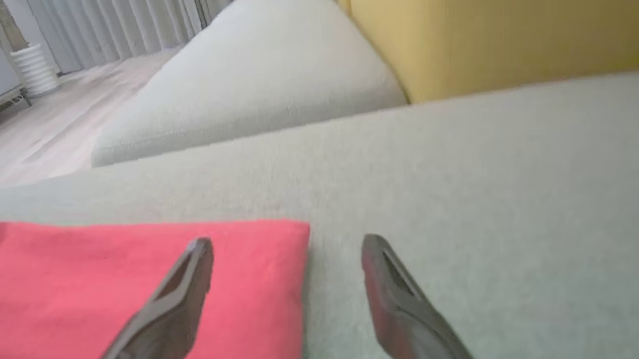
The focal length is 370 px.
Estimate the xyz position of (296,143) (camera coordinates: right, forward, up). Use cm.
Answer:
(-2.3, 36.9, 3.5)

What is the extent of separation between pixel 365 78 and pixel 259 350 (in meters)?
0.547

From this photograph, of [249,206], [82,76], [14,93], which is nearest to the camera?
[249,206]

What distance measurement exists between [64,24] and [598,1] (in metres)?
4.252

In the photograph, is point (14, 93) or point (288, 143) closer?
point (288, 143)

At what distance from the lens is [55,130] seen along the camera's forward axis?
200.5 centimetres

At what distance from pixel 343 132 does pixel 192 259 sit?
0.959ft

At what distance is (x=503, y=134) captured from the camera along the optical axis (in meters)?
0.312

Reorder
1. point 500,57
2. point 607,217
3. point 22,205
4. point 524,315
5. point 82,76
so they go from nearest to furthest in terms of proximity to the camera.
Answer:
point 524,315
point 607,217
point 22,205
point 500,57
point 82,76

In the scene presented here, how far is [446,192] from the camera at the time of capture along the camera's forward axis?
0.822 ft

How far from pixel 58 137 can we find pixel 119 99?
1.700ft

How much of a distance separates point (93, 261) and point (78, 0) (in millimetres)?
4185

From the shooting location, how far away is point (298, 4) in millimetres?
1363

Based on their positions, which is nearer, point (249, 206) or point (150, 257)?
point (150, 257)

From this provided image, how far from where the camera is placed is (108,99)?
7.662 feet

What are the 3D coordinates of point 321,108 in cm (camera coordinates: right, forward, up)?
(0.2, 59.0, 10.9)

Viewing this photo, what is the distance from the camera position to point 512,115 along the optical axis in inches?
13.51

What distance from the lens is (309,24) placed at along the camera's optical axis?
990 millimetres

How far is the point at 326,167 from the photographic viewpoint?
1.013 feet

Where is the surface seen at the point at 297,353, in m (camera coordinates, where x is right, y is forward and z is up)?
(-0.009, 0.152, -0.075)

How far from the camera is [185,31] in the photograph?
11.718 feet

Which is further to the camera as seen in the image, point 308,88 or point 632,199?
point 308,88

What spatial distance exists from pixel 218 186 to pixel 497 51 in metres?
0.404
